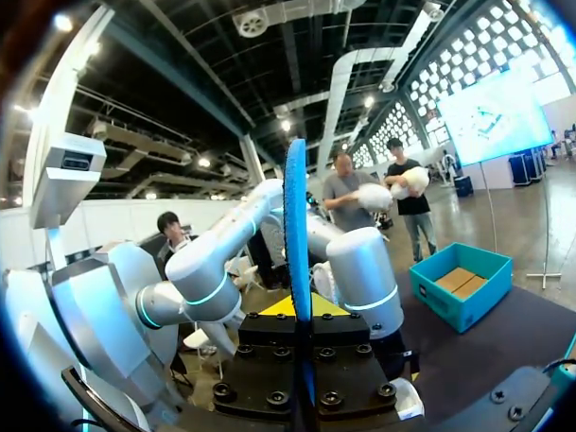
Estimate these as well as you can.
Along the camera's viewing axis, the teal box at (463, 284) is 1.8 ft out.
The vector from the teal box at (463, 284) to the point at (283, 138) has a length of 21.2 ft.
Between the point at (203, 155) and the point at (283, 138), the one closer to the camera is the point at (203, 155).
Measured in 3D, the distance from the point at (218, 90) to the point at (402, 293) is 15.7 ft.
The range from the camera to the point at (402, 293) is 2.6 ft.
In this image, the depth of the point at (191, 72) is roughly 8.9 ft.
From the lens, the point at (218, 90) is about 11.9 ft away.
